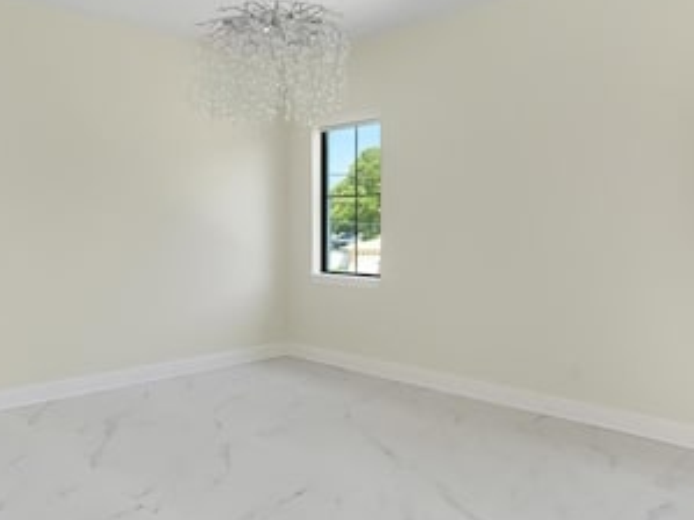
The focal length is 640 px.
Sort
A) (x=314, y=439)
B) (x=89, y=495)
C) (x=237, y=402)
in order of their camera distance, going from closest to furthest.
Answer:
(x=89, y=495), (x=314, y=439), (x=237, y=402)

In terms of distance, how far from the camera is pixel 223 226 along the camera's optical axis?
5.51 meters

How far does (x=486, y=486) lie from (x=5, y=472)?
2.36m

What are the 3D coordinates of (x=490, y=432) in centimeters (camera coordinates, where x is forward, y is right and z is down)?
(392, 83, 101)

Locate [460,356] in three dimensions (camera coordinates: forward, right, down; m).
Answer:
(4.82, 0.81, 0.70)

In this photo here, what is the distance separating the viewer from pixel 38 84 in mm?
4306

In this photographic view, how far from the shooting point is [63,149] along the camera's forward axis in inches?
176

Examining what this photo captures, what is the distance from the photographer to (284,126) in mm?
5900

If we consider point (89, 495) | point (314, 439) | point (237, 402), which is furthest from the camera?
point (237, 402)

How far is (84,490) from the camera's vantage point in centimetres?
298

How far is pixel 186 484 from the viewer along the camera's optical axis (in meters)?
3.09

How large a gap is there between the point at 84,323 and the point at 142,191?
3.63 feet

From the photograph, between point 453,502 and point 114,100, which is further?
point 114,100

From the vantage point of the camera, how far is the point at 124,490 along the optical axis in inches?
118

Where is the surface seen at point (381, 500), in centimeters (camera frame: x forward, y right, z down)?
(296, 14, 107)

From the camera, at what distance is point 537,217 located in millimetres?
4357

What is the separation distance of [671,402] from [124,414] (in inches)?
131

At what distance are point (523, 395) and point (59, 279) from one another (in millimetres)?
3358

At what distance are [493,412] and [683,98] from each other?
223cm

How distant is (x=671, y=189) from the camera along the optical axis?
378 cm

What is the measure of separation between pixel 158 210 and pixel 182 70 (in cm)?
116

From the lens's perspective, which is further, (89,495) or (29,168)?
(29,168)

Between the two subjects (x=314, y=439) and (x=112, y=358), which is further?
(x=112, y=358)
